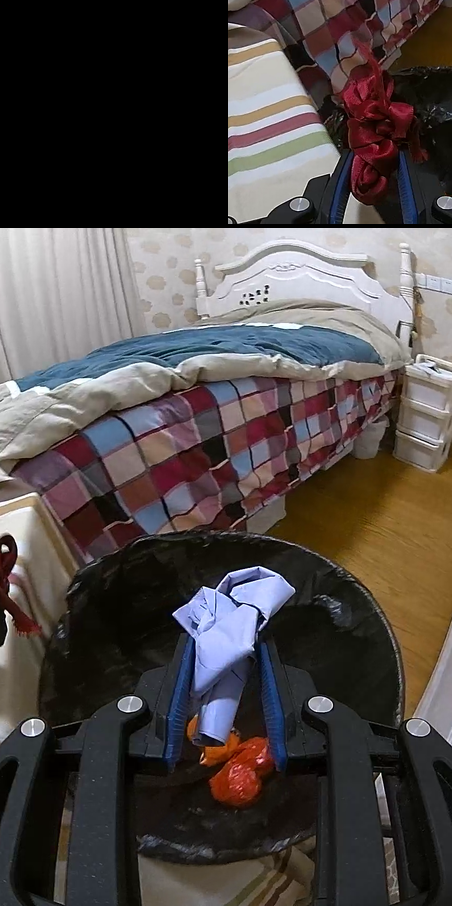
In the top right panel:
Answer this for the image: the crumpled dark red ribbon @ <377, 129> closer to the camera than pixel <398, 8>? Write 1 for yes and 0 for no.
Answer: 1
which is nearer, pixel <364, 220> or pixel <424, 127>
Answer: pixel <364, 220>
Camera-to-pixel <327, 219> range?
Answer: 3.1 inches
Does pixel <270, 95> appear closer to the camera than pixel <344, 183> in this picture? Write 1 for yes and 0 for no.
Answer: 0
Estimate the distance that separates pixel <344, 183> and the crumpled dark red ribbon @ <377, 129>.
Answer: 1.2 inches
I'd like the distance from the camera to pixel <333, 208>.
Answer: 3.3 inches
